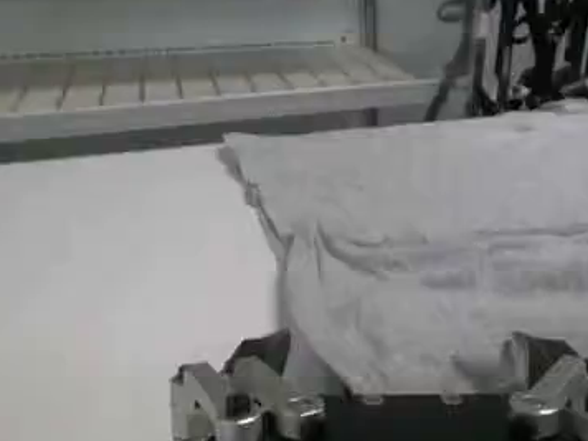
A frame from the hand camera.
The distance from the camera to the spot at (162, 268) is 324 mm.
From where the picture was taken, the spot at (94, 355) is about 260 mm away.
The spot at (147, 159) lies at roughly 474 mm from the camera.
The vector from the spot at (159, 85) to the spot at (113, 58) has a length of 241 mm.
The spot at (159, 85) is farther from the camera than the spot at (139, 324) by 666 mm.
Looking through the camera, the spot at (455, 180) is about 411 mm away.
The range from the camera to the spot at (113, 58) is 1124 mm.
